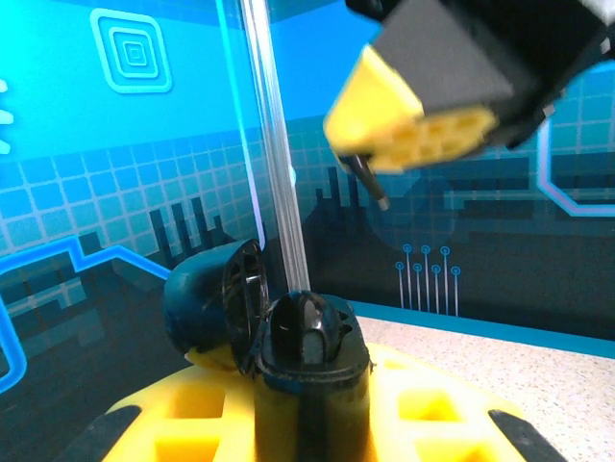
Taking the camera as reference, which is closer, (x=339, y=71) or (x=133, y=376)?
(x=133, y=376)

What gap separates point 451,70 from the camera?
13.7 cm

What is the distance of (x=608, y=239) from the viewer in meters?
0.56

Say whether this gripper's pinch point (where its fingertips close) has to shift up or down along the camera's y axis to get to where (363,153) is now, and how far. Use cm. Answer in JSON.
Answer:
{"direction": "up", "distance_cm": 6.6}

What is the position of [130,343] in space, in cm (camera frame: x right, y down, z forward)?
(-27.5, 17.4, 57.6)

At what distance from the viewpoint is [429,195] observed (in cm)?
68.8

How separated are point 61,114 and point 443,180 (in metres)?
0.60

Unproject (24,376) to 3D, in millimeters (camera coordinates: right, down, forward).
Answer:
(-353, 182, 462)

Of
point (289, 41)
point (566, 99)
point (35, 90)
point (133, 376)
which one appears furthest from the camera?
point (289, 41)

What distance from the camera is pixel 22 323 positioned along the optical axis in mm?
459

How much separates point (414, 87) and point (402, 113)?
1.1cm

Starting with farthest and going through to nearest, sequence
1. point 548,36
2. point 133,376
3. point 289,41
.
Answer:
point 289,41 > point 133,376 > point 548,36

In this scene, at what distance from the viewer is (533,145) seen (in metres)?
0.57

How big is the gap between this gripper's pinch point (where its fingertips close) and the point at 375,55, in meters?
0.12

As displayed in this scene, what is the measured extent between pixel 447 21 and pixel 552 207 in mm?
556

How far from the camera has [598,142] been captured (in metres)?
0.53

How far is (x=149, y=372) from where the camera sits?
60.3 cm

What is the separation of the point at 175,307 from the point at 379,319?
73.4 centimetres

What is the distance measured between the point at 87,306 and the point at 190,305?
0.54 m

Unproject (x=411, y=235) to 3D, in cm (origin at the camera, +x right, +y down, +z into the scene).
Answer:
(20.4, 0.9, 73.0)

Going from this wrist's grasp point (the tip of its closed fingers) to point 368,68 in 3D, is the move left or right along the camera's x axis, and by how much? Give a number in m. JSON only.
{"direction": "right", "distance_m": 0.022}

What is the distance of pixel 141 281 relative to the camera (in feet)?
1.94

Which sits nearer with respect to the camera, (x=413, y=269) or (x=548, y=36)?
(x=548, y=36)

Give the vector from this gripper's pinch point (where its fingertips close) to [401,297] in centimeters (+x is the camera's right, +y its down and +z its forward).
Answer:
(19.6, 10.7, 69.3)

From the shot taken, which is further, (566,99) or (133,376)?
(133,376)

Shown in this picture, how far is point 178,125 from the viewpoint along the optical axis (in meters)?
0.64

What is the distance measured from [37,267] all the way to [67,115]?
0.669 feet
